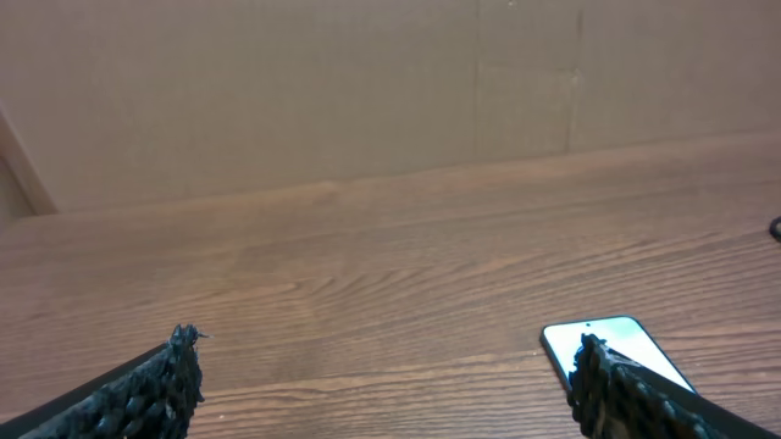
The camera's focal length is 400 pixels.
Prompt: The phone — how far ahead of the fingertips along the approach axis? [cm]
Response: It's 16.4 centimeters.

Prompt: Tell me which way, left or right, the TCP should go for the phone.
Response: Pretty sure it's right.

